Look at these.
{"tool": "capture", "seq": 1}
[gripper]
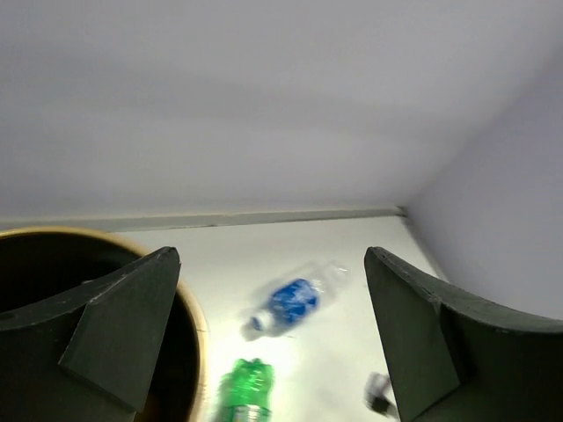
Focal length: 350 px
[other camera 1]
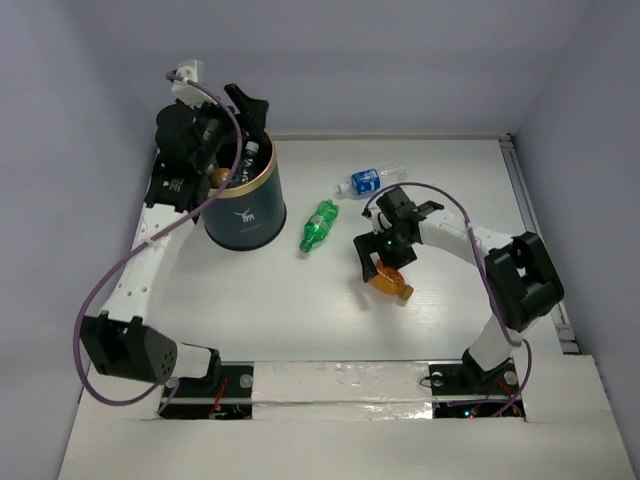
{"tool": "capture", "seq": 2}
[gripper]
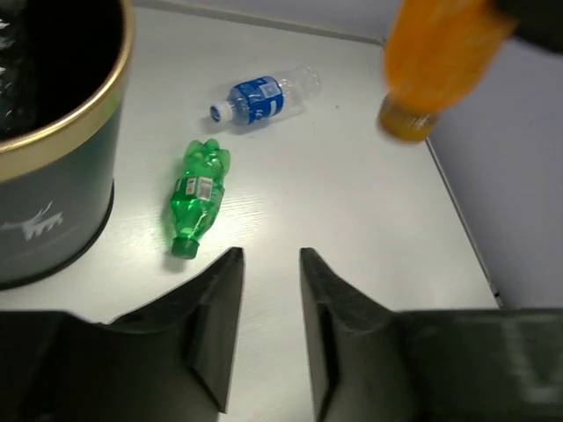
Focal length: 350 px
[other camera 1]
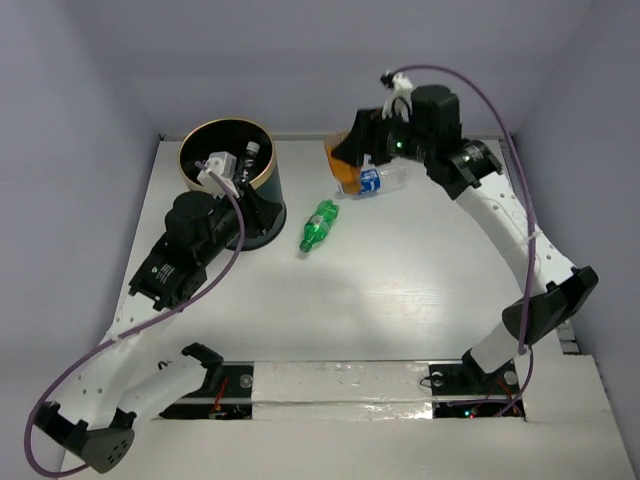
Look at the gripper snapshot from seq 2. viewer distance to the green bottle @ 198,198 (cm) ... 41.5
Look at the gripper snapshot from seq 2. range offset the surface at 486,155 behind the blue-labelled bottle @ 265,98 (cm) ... 23.3
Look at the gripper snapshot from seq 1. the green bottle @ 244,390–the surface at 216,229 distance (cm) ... 31.0
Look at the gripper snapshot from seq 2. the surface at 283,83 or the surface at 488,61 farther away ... surface at 283,83
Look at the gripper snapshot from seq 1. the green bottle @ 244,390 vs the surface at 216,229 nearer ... green bottle @ 244,390
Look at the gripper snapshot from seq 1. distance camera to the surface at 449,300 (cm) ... 8.6
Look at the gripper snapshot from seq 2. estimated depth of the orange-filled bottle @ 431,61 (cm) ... 19.2
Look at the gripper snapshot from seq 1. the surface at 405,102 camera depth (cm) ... 64.2
